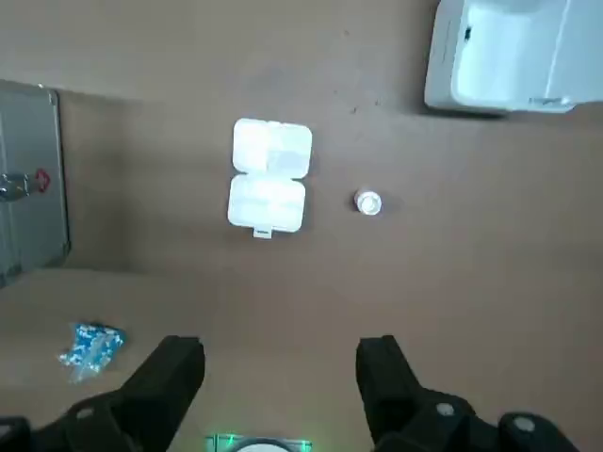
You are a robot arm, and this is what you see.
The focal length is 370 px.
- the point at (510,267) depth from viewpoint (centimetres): 58.2
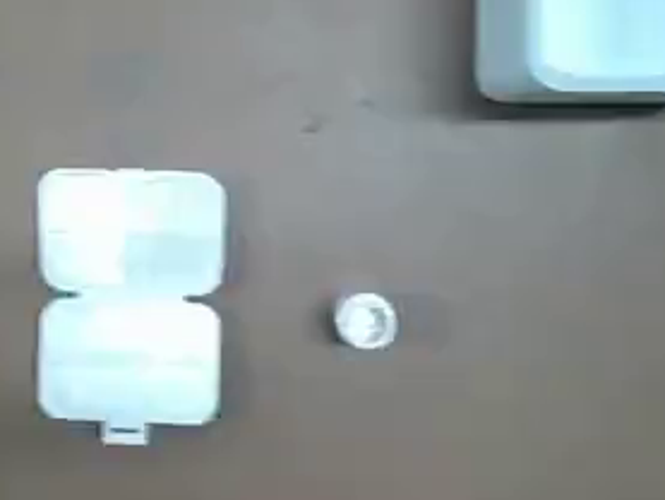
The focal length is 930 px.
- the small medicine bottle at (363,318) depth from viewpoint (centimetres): 57.1
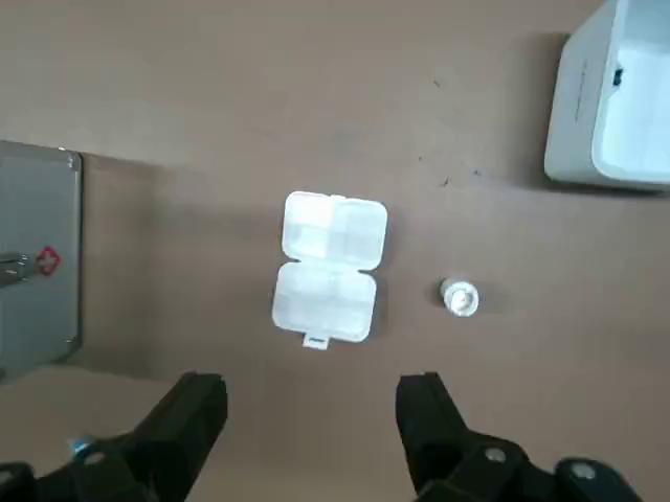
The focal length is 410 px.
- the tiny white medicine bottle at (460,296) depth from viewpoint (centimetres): 40.4
